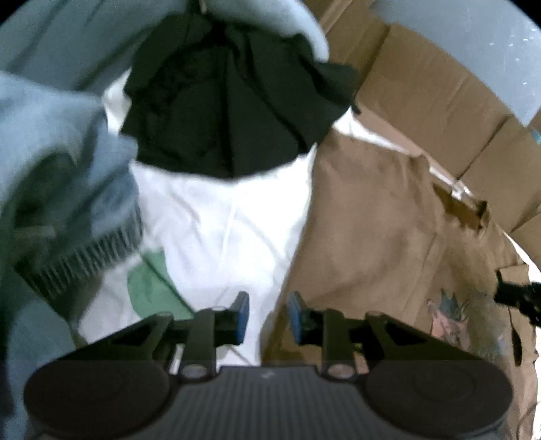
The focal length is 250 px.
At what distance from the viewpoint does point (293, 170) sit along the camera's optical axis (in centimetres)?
25.5

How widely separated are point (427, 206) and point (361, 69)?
0.33 metres

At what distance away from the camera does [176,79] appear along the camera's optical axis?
215 mm

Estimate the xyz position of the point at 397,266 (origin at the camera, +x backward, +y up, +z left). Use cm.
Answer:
(-23.1, -4.0, -13.4)

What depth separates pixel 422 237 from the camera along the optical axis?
26.1 centimetres

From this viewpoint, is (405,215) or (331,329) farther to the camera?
(405,215)

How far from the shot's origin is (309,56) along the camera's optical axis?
23.1cm

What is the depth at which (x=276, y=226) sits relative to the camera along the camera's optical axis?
0.23m

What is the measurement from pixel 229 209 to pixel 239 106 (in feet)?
0.33

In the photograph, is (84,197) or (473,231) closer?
(84,197)

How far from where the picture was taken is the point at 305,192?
0.824 ft

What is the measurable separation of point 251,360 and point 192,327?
10.5 centimetres

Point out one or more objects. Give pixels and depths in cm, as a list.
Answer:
- white sheet (220, 220): 21.4 cm

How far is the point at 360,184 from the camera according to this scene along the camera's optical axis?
10.24 inches

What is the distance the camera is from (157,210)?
20.0cm

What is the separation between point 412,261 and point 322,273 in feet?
0.39

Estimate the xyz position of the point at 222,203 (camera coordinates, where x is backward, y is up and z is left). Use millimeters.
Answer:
(-221, 22, 43)

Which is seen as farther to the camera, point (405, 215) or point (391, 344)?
point (405, 215)
